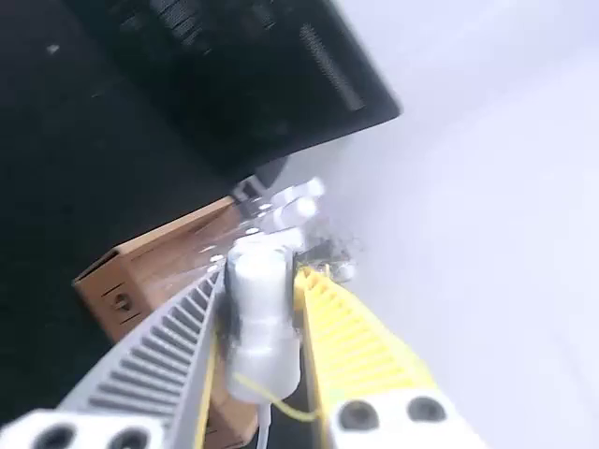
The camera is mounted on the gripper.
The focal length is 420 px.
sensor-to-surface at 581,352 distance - 0.750 metres
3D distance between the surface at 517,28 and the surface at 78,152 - 0.773 metres
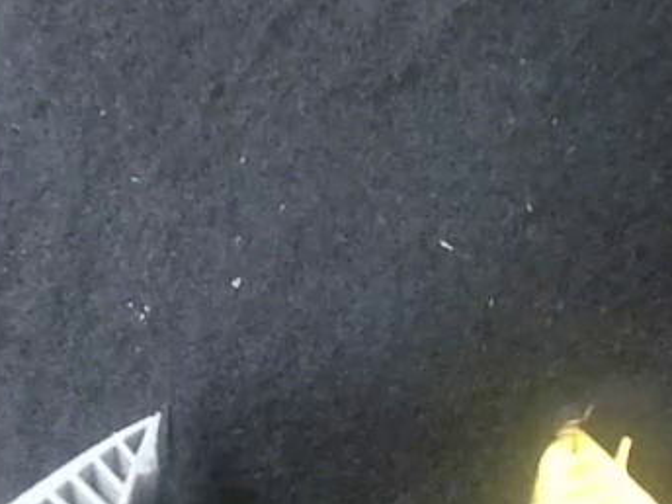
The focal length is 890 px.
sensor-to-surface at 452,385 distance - 0.137 metres
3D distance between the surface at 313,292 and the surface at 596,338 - 0.044 metres
